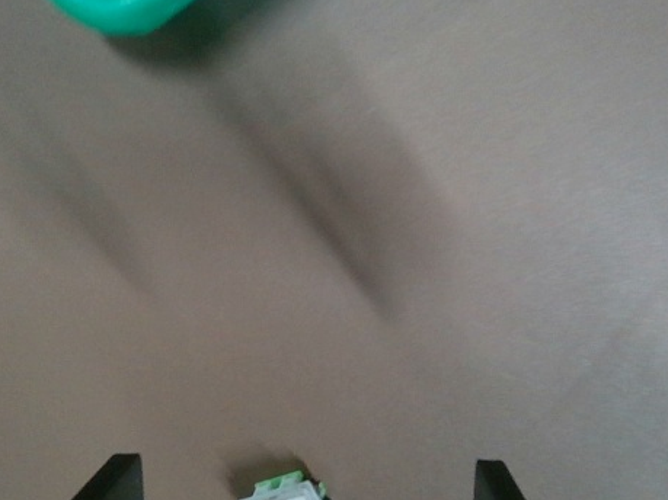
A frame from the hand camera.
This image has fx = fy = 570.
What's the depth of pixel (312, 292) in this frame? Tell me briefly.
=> The distance from the camera to pixel (312, 292) is 22.2 centimetres.
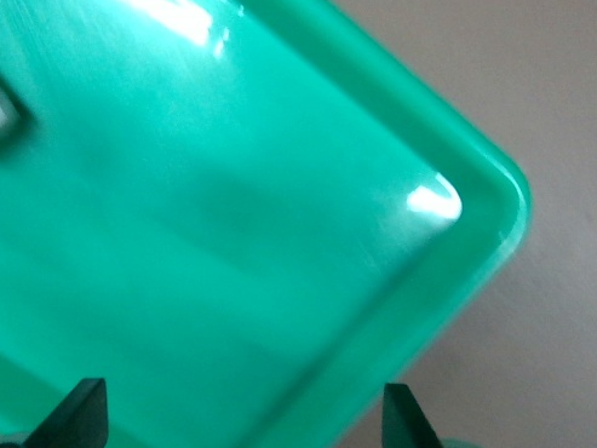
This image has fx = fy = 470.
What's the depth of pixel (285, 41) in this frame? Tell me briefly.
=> The distance from the camera to pixel (285, 41) is 20.8 centimetres.
